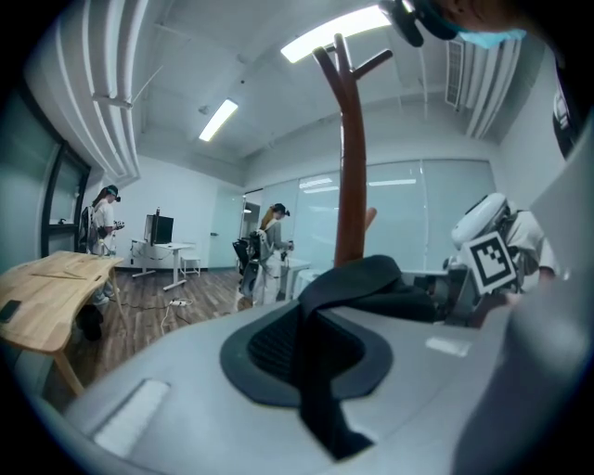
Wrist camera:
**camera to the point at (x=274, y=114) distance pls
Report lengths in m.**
2.33

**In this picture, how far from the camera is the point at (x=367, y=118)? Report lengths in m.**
2.13

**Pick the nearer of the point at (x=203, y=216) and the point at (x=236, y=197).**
point at (x=203, y=216)

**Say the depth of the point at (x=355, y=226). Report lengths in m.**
0.14

